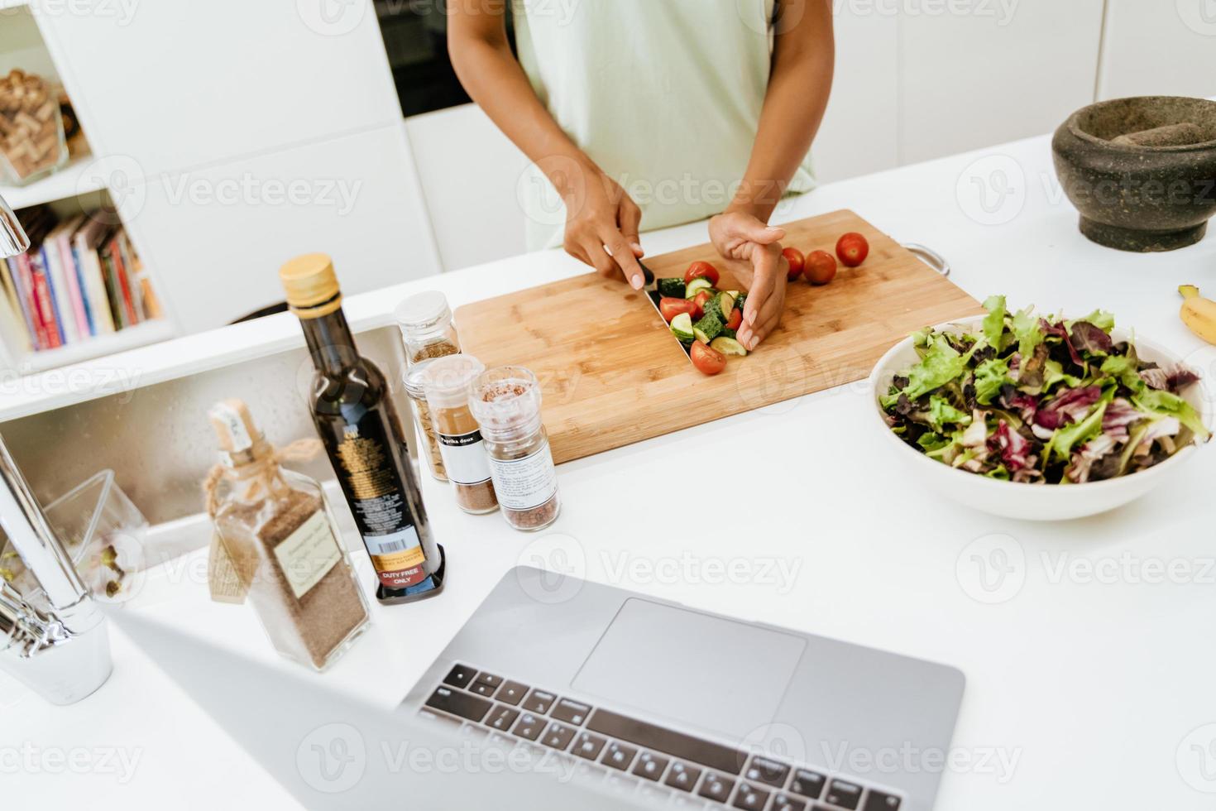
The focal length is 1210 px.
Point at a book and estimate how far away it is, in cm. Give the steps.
Pixel: (72, 274)
Endpoints: (64, 223), (83, 338)
Size in the image = sqrt((83 - 64)^2 + (338 - 223)^2) = 117 px
Actual size ≈ 20.5 cm
Distance from the camera = focal length * actual size / size in the image = 1210 * 20.5 / 117 = 212.0 cm
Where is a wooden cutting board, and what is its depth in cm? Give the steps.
Pixel: (657, 375)
Endpoints: (463, 349), (970, 298)
Size in the image = sqrt((970 - 463)^2 + (349 - 298)^2) = 510 px
Actual size ≈ 46.2 cm
Distance from the camera = focal length * actual size / size in the image = 1210 * 46.2 / 510 = 109.6 cm
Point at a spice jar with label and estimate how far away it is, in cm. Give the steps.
Pixel: (284, 544)
Endpoints: (220, 403), (332, 660)
Size in the image = sqrt((332 - 220)^2 + (660 - 403)^2) = 280 px
Actual size ≈ 18.4 cm
Distance from the camera = focal length * actual size / size in the image = 1210 * 18.4 / 280 = 79.5 cm
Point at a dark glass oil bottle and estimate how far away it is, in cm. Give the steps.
Pixel: (362, 439)
Endpoints: (299, 256), (418, 597)
Size in the image = sqrt((418 - 299)^2 + (597 - 256)^2) = 361 px
Actual size ≈ 24.2 cm
Distance from the camera = focal length * actual size / size in the image = 1210 * 24.2 / 361 = 81.1 cm
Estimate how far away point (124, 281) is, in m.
2.20
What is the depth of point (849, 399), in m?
1.04
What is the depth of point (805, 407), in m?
1.04
